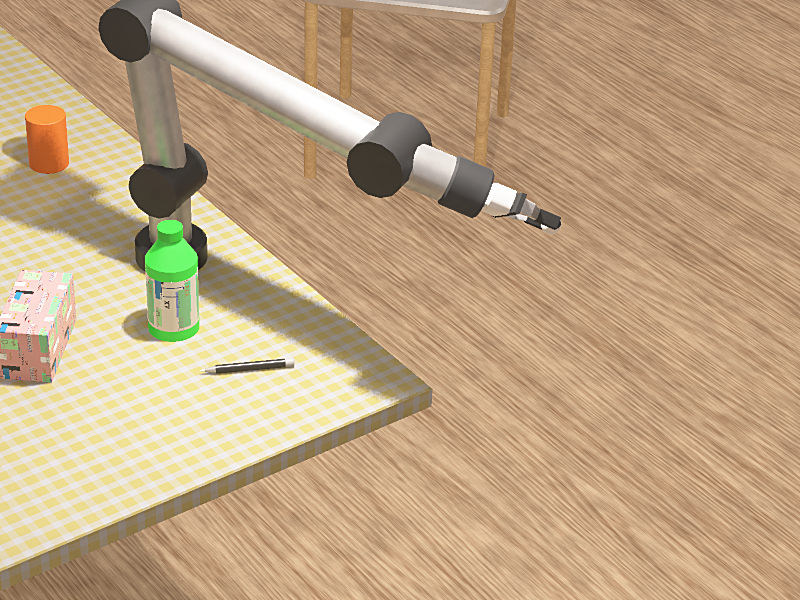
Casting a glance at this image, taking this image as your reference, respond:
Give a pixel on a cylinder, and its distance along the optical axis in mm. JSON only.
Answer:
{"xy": [47, 139], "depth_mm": 2684}

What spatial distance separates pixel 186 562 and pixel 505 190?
4.591 feet

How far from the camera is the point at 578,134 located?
4.635 metres

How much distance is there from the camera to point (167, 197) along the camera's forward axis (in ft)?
8.024

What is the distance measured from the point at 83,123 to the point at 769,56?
2.588 metres

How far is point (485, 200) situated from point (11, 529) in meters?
0.629

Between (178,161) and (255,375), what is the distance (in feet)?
0.968

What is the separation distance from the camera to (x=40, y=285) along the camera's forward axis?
2.372 metres

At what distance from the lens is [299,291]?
2.501 metres

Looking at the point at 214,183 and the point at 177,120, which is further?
the point at 214,183

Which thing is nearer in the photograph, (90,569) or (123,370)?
(123,370)

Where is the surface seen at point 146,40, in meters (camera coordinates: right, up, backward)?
(-0.298, 0.305, -2.333)

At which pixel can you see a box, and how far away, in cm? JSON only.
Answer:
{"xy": [36, 325], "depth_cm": 230.5}

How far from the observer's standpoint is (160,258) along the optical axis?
2.348m

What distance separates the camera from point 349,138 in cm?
221.4

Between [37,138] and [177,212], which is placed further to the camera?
[37,138]

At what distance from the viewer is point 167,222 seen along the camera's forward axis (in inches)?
92.69

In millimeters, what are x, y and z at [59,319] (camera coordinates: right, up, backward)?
(-402, -23, -2342)

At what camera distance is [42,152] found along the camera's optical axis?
2695 millimetres
